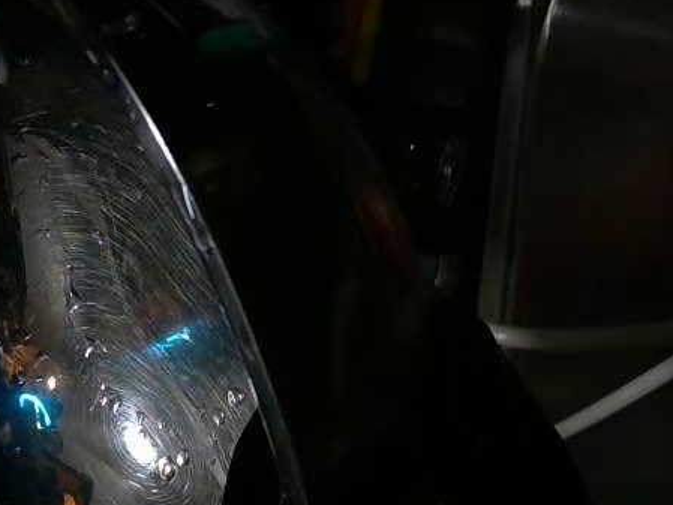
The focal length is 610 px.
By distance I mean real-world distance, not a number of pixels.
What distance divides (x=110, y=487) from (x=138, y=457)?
0.01 meters

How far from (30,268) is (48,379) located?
35 mm

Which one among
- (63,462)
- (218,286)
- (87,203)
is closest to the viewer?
(218,286)

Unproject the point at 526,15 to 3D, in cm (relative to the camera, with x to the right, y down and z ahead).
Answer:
(16.2, -20.2, 51.3)

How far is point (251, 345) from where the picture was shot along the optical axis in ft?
0.20

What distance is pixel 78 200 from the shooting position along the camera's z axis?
0.14m

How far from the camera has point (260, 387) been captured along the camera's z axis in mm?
63

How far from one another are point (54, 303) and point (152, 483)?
0.199ft

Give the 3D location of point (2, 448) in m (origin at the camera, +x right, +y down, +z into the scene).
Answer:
(-0.102, 0.060, 0.184)

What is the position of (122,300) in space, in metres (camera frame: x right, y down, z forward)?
(-0.053, 0.012, 0.149)

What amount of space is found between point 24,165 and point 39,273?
3.5 cm

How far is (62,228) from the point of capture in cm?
15.9

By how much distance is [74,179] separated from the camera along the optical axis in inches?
5.65

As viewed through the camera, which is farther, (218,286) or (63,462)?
(63,462)

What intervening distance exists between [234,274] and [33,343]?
0.480ft

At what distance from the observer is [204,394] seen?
0.514 ft

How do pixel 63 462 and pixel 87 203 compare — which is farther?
pixel 63 462

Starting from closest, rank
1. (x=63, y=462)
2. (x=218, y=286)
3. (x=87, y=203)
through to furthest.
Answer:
(x=218, y=286) < (x=87, y=203) < (x=63, y=462)

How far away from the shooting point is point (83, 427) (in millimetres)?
182

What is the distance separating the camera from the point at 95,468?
0.18 meters

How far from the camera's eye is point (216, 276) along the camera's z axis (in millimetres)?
60
